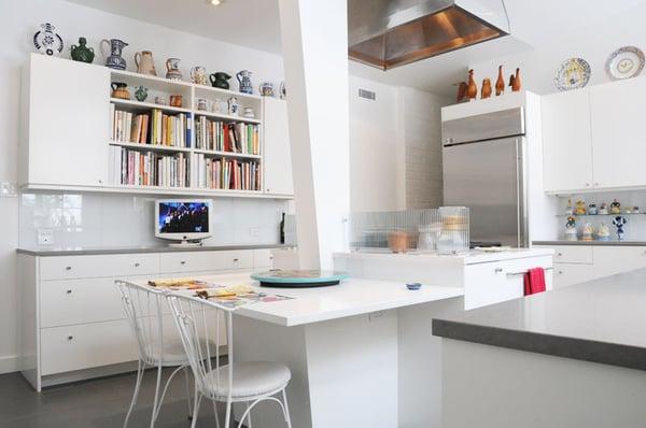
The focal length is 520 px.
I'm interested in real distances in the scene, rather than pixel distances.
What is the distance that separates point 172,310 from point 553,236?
3.90 metres

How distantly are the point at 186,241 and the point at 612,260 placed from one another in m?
3.36

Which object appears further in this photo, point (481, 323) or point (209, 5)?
point (209, 5)

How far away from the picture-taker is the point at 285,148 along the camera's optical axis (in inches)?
191

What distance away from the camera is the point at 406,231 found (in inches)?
101

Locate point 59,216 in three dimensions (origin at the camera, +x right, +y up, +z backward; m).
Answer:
(-1.99, -0.02, -3.92)

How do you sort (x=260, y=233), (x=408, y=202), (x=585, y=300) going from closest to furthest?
(x=585, y=300) < (x=260, y=233) < (x=408, y=202)

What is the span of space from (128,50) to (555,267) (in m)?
3.96

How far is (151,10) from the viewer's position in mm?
4129

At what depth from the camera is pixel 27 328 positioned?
3.55 metres

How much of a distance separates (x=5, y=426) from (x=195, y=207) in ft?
6.79

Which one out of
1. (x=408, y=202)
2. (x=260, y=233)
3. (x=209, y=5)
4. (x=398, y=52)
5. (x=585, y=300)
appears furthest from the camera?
(x=408, y=202)

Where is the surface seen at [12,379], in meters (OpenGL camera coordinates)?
(-2.13, -1.13, -3.56)

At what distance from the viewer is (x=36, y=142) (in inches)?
139

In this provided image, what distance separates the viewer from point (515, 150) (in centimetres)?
455

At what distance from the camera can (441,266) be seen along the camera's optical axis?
89.4 inches

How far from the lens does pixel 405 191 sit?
6164 millimetres

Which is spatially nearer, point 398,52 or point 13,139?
point 398,52

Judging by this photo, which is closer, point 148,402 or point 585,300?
point 585,300

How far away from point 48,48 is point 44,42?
0.05 metres

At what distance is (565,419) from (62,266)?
333 cm

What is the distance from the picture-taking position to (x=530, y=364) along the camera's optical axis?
2.74 ft

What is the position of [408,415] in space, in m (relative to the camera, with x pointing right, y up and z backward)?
(0.40, -0.95, -2.44)
